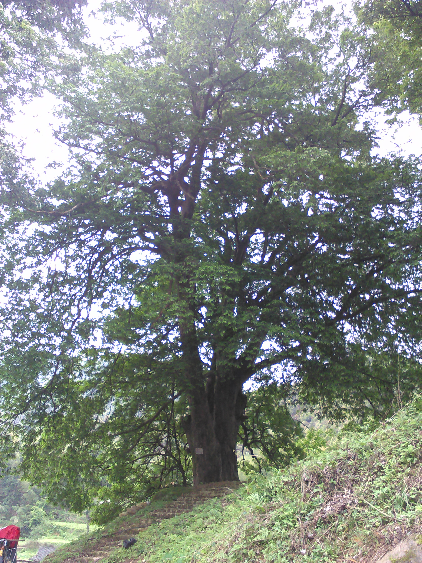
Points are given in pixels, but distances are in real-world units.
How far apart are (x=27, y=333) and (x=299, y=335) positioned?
6.02 m

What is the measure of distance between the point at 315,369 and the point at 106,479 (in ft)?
29.1

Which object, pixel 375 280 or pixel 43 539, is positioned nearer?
pixel 375 280

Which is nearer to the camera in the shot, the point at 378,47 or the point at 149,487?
the point at 378,47

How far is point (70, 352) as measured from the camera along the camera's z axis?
9.62 meters

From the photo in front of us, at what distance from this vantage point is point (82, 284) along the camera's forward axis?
36.7 feet

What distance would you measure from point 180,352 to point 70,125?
621 centimetres

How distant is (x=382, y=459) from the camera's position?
4.30 metres

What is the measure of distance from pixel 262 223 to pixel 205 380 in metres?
4.66

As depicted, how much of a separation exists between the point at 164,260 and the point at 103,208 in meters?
1.87

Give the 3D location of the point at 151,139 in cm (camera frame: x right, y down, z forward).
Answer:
(-145, -348, 1056)

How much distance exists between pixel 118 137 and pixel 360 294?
294 inches

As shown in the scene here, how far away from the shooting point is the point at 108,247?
10.9 m

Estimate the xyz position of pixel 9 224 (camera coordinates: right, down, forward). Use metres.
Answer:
(-4.70, -1.33, 10.04)

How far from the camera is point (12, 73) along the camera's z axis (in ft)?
33.5

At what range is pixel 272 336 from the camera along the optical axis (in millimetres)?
9789

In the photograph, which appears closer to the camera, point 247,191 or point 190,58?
point 190,58

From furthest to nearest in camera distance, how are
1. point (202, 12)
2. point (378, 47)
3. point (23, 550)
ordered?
point (23, 550)
point (378, 47)
point (202, 12)

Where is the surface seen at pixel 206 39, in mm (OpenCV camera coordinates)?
(-116, -5730, 10234)

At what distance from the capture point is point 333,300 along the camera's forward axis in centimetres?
1188

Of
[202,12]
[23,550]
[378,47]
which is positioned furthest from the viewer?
[23,550]

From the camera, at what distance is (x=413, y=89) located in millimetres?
10062

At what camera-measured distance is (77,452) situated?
11164mm
